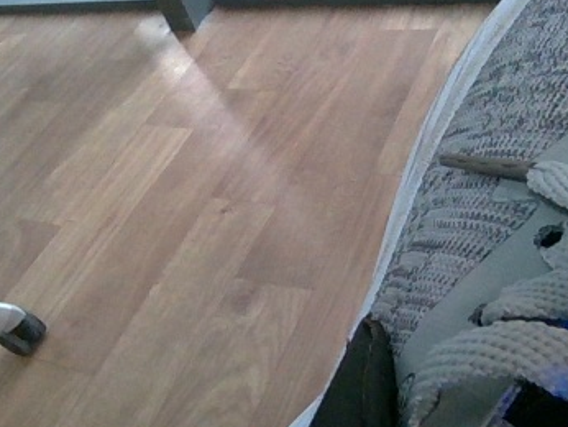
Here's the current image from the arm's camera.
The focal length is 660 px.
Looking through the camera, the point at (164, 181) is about 105.8 cm away.
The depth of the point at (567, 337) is 6.7 cm.
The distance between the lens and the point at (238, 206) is 95.5 cm.
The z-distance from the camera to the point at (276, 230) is 89.2 cm.
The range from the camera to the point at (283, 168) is 98.6 cm.
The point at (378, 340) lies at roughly 8.7 cm from the camera.
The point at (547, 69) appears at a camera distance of 10.1 cm.
